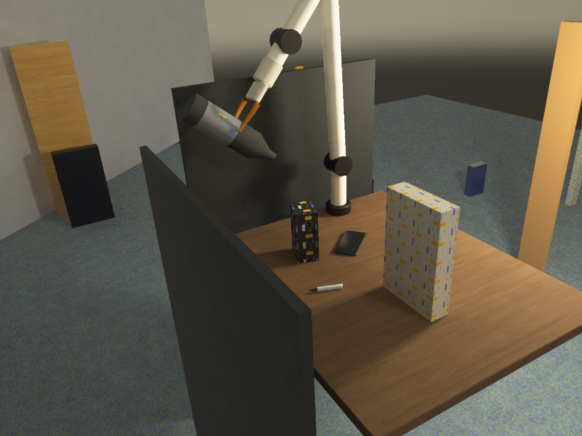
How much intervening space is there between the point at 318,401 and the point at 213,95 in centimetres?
138.7

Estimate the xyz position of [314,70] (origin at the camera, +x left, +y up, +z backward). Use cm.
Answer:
(-8.2, 51.0, -167.5)

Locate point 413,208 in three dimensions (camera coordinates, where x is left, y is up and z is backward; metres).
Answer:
(-0.289, 0.021, -1.142)

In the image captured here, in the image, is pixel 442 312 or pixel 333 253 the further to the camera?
pixel 333 253

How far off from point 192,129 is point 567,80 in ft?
6.275

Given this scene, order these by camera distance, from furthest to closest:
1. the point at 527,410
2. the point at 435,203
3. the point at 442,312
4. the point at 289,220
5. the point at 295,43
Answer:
the point at 527,410 > the point at 289,220 > the point at 295,43 > the point at 442,312 > the point at 435,203

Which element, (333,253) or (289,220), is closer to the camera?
(333,253)

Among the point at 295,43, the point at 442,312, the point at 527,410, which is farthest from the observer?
the point at 527,410

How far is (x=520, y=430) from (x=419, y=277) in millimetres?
1200

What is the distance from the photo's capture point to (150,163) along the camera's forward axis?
1.328 m

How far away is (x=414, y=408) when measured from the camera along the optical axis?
0.962 meters

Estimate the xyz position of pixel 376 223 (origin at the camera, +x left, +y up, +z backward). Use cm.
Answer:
(-29.8, -1.9, -168.4)

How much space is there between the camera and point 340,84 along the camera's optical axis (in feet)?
5.126

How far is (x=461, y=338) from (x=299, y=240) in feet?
1.736

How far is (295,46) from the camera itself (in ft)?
4.716

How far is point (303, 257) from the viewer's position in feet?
4.814

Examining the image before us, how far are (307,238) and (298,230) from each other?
0.130ft

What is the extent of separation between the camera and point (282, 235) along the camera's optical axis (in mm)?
1638

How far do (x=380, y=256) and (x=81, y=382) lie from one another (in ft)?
5.424

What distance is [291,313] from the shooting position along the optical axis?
2.276 feet

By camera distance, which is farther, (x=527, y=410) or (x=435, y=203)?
(x=527, y=410)

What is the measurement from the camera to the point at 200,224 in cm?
101.8

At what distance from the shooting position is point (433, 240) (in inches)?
43.62
